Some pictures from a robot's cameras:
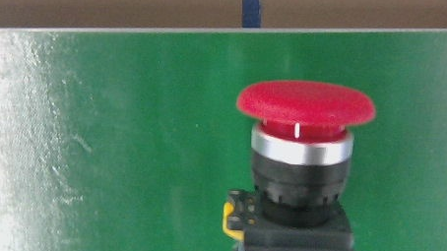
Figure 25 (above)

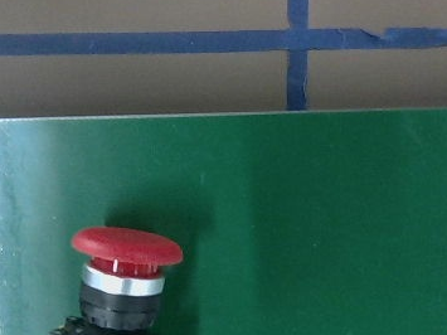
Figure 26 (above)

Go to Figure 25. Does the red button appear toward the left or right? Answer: right
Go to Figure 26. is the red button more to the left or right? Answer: left
